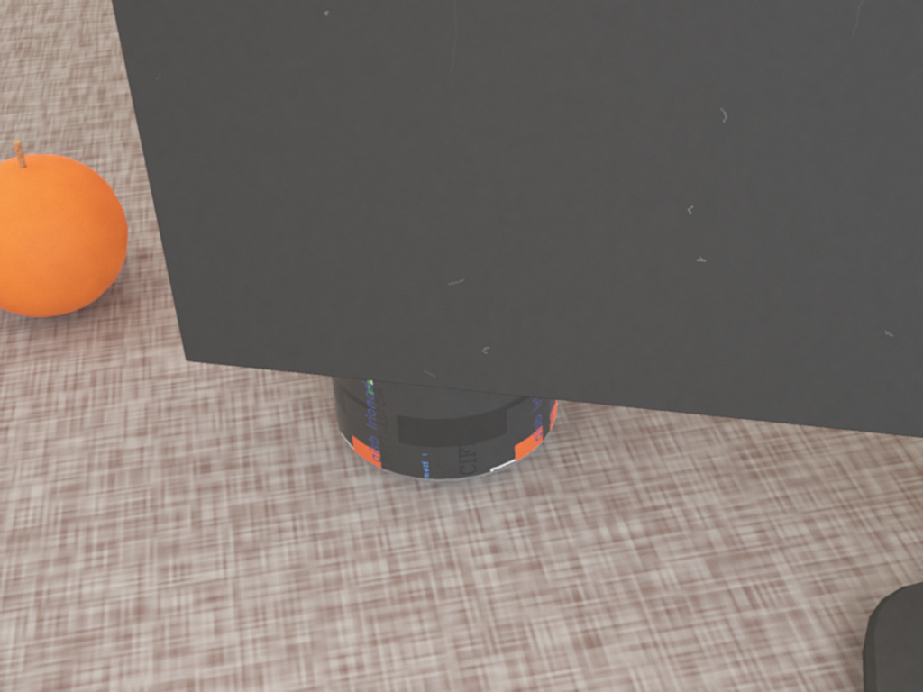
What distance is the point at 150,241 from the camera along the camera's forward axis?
53.8 centimetres

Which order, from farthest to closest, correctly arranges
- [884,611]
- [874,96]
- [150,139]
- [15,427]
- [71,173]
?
[71,173], [15,427], [884,611], [150,139], [874,96]

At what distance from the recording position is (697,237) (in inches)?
8.28

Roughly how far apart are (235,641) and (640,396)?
17.7 cm

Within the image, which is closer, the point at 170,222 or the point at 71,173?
the point at 170,222

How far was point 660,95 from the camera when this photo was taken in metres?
0.20

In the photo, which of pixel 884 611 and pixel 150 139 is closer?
pixel 150 139

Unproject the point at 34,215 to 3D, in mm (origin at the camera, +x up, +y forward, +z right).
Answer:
(46, 459, -151)

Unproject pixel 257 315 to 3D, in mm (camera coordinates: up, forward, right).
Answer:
(6, 240, -38)

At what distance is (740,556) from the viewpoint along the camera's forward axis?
0.38 metres

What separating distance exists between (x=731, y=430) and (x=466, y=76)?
0.25 meters

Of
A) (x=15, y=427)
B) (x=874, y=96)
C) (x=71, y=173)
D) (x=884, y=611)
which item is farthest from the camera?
(x=71, y=173)

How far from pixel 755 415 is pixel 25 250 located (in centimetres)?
31.2

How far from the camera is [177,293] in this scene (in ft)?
0.79

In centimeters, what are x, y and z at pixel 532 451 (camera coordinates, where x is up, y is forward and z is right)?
(-3.4, 41.5, 2.3)

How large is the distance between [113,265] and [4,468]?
0.09 metres

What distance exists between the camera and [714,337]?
22.1 centimetres

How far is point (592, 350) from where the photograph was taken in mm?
228

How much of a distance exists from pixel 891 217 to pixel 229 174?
4.31 inches

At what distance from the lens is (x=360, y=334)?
23.7 cm

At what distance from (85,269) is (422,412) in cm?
15.6

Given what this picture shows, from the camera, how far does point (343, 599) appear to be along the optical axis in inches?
14.69

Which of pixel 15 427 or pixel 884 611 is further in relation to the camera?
pixel 15 427
